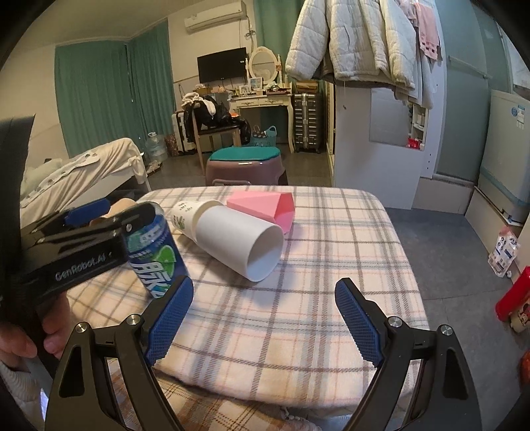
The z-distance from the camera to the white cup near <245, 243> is twenty-one centimetres.
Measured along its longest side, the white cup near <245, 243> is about twelve centimetres.
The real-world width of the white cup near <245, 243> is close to six centimetres.
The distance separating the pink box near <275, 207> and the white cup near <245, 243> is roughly eight centimetres.
